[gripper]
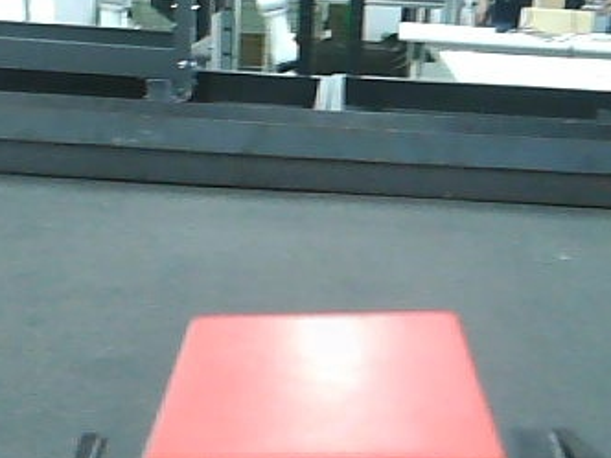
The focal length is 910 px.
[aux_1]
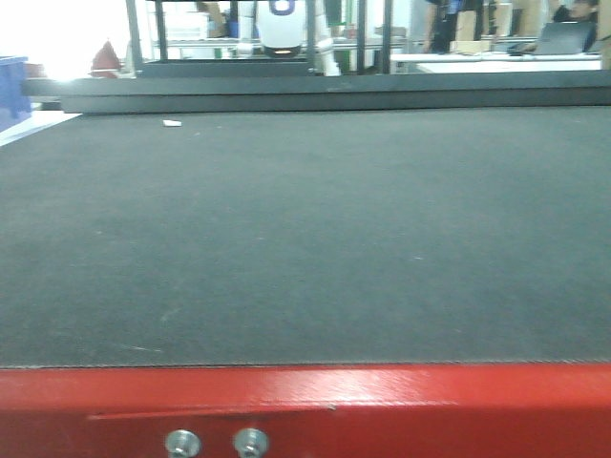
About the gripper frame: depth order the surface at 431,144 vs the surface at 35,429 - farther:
surface at 431,144
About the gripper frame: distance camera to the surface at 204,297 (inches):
29.2
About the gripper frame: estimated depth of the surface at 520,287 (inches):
30.9
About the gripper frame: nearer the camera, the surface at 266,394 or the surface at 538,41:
surface at 266,394
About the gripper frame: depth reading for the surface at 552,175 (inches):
39.7
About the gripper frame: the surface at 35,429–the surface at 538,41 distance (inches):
97.2
